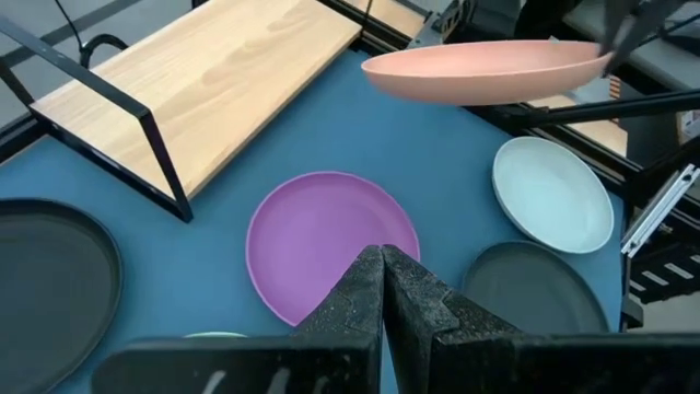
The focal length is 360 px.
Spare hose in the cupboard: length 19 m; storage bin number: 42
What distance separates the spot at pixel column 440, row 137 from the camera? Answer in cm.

about 54.6 cm

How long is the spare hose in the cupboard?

19 m

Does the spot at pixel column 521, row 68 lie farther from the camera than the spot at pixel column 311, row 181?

no

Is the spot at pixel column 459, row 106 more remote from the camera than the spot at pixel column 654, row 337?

yes

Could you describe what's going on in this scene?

Several round plates in different colours sit on a blue surface, along with a light wooden board that has a black metal frame. A pinkish plate is raised above the table at the upper right, apparently held by another dark gripper. The dark fingers of the camera's own gripper show at the bottom.

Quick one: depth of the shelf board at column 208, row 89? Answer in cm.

about 43.5 cm

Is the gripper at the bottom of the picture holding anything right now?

No, the dark gripper at the bottom doesn't appear to be holding anything.

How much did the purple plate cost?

I can't tell its price from the photo.

